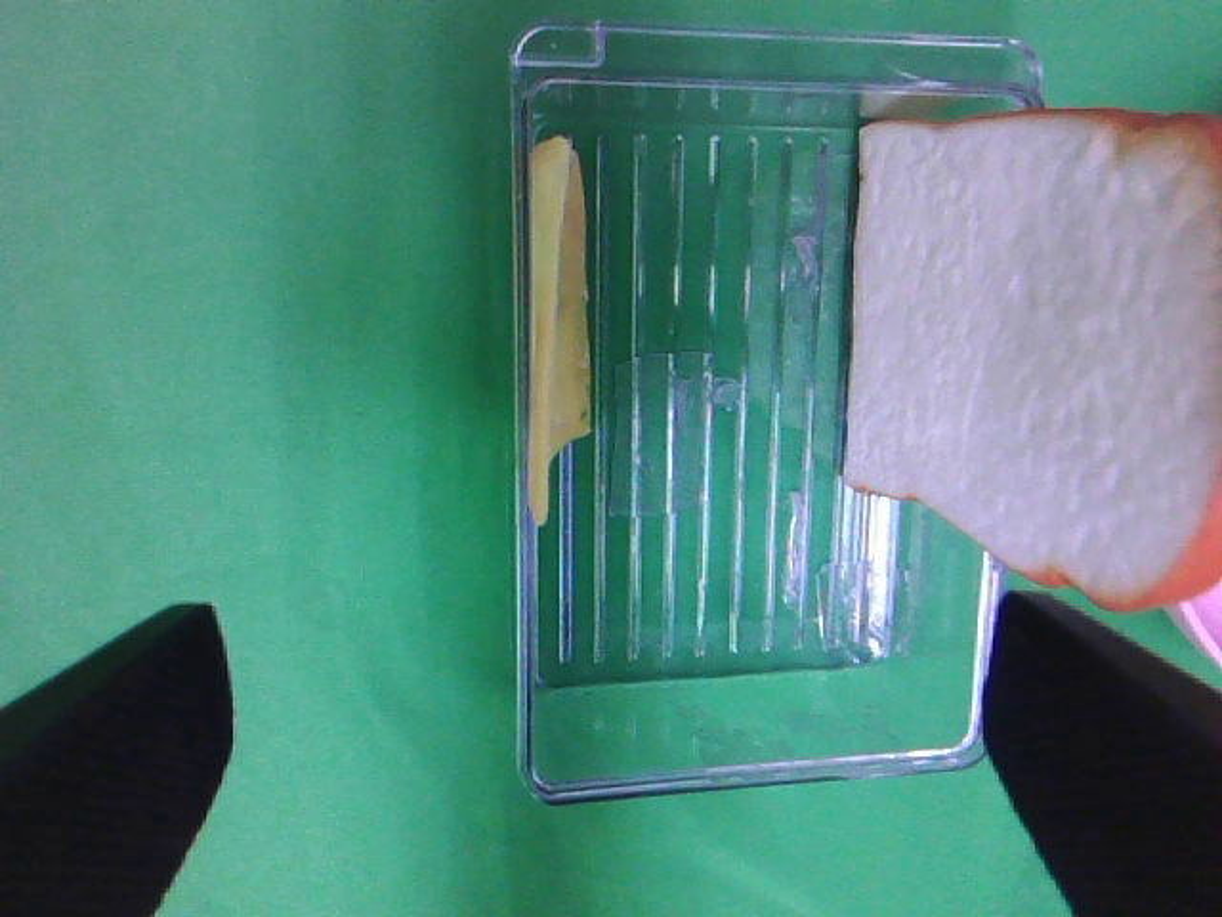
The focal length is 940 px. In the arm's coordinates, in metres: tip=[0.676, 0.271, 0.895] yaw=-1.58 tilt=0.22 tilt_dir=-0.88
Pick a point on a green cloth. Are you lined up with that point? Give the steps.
Green cloth: pixel (256, 400)
Spot straight below the gripper: (502, 399)
Error right in the picture: about -0.069 m
Error up in the picture: about 0.000 m
Picture right, in the arm's axes = (cos(yaw), sin(yaw)) = (cos(-1.58), sin(-1.58)) = (-0.009, -1.000)
Picture up, in the arm's axes = (-sin(yaw), cos(yaw)) = (1.000, -0.009)
Move = error right * picture right + error up * picture up = -0.069 * (-0.009, -1.000) + 0.000 * (1.000, -0.009) = (0.001, 0.069) m
Target = tip + move = (0.676, 0.271) + (0.001, 0.069) = (0.677, 0.340) m
Distance to move = sqrt(0.001^2 + 0.069^2) = 0.069 m
Lined up (within 0.02 m)? 0.069 >= 0.02, so no
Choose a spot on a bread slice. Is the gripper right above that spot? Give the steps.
Bread slice: pixel (1037, 363)
Spot straight below the gripper: (502, 399)
Error right in the picture: about 0.112 m
Error up in the picture: about 0.025 m
Picture right, in the arm's axes = (cos(yaw), sin(yaw)) = (cos(-1.58), sin(-1.58)) = (-0.009, -1.000)
Picture up, in the arm's axes = (-sin(yaw), cos(yaw)) = (1.000, -0.009)
Move = error right * picture right + error up * picture up = 0.112 * (-0.009, -1.000) + 0.025 * (1.000, -0.009) = (0.024, -0.112) m
Target = tip + move = (0.676, 0.271) + (0.024, -0.112) = (0.700, 0.159) m
Distance to move = sqrt(0.024^2 + (-0.112)^2) = 0.115 m
Lined up (within 0.02 m)? 0.115 >= 0.02, so no
